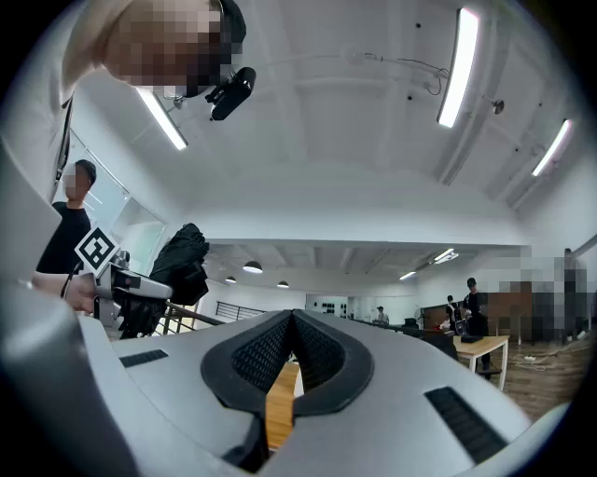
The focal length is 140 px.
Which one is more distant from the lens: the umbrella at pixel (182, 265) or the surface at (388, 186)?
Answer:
The surface at (388, 186).
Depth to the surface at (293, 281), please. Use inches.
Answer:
281.7in.
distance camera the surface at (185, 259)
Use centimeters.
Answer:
23.2cm.
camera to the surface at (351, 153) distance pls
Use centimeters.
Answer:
218.4cm.
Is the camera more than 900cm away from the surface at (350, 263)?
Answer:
No.
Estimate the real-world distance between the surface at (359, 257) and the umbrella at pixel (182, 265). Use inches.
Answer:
239.1in.
